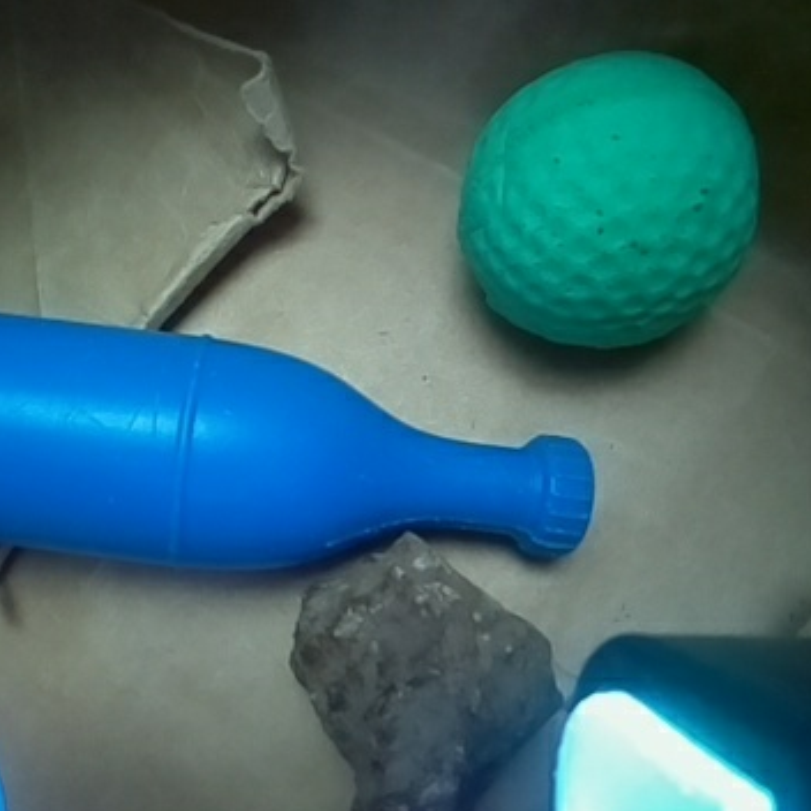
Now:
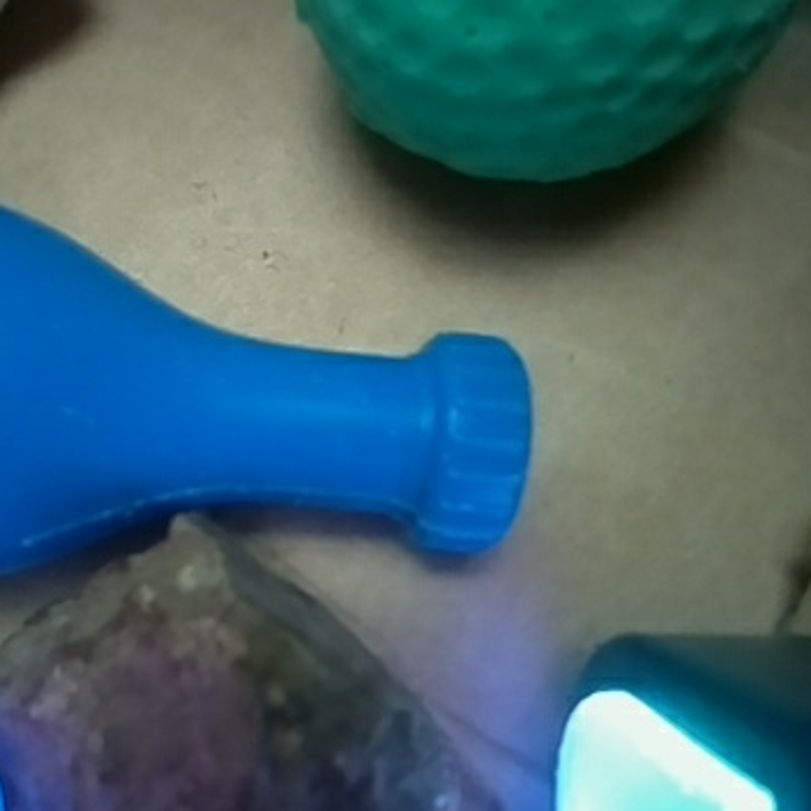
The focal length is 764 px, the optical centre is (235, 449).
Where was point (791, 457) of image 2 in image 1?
[741, 507]
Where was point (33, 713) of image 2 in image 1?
[335, 634]
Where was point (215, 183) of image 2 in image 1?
[392, 332]
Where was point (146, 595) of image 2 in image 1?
[398, 572]
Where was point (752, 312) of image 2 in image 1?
[719, 421]
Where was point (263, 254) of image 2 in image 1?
[424, 378]
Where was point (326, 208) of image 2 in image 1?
[462, 351]
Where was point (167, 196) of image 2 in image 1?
[362, 339]
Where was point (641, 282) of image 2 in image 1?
[653, 402]
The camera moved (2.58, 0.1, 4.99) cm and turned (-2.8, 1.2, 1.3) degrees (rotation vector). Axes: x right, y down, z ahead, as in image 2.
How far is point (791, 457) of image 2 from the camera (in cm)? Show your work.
Match in image 1: (741, 507)
Lens distortion: too large to triangulate
Estimated depth ≈ 6.6 cm
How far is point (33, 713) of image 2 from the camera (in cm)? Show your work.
Match in image 1: (335, 634)
Lens distortion: small
Corrected for the turn = (335, 634) rotated by (2.8, -1.2, -1.3) degrees = (322, 592)
Parallax in x = 322 − 33 = 289 px
Pixels from centre = 322 − 235 = 87 px
Depth = (focal length × move right − pixels from centre × move ahead) / parallax = (764 × 2.58 − 87 × 4.99) / 289 = (1971.12 − 434.13) / 289 = 1536.99 / 289 = 5.3 cm
